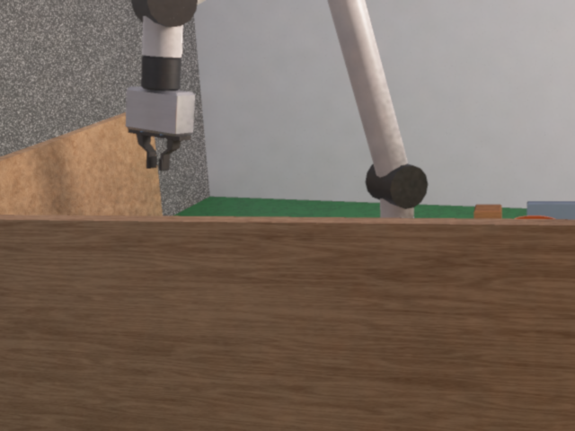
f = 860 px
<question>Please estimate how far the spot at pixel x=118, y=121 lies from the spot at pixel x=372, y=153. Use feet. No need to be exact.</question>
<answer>~2 feet</answer>
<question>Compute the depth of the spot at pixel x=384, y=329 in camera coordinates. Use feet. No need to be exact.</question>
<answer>~3 feet</answer>
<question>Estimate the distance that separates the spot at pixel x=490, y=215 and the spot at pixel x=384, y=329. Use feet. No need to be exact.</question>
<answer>~6 feet</answer>
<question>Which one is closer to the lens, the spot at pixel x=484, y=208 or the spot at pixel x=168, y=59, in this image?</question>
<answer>The spot at pixel x=168, y=59</answer>
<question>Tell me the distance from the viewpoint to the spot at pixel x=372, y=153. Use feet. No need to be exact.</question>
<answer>~4 feet</answer>
